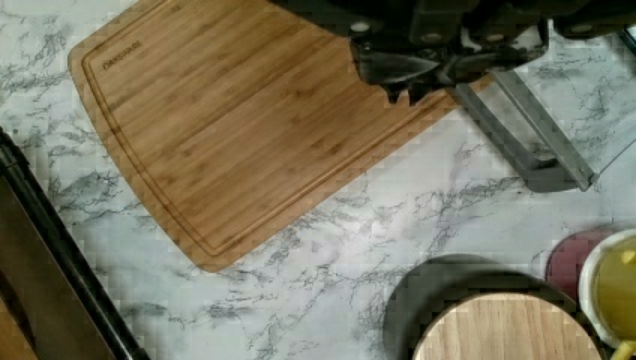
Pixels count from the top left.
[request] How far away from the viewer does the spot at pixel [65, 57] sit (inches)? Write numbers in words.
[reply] twenty inches
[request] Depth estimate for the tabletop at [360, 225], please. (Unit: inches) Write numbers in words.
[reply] twenty inches
